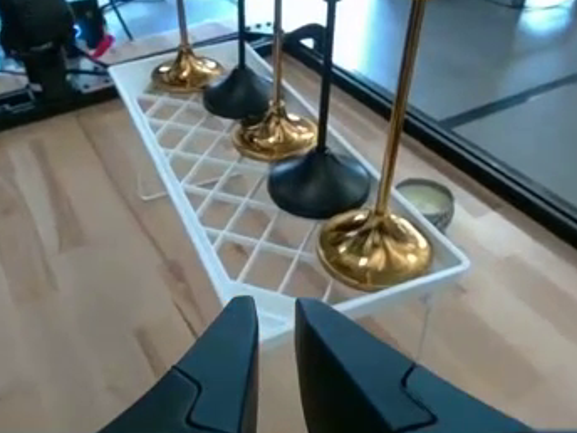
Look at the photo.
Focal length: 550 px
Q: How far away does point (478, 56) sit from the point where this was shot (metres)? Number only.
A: 2.989
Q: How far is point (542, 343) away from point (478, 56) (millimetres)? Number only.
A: 2805
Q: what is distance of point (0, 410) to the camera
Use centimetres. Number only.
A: 39.7
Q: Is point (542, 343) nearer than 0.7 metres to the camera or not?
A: yes
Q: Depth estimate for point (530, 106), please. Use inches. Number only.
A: 102.3
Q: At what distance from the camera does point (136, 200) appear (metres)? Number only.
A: 0.596
